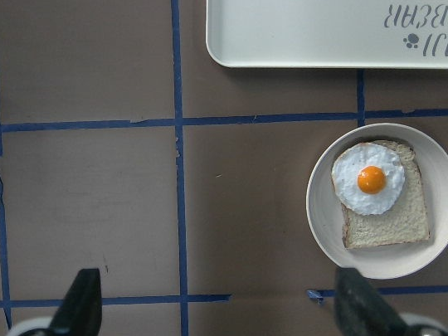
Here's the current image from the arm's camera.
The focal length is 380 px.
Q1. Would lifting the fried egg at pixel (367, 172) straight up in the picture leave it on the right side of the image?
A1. yes

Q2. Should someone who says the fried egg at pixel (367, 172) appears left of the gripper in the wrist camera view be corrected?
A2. yes

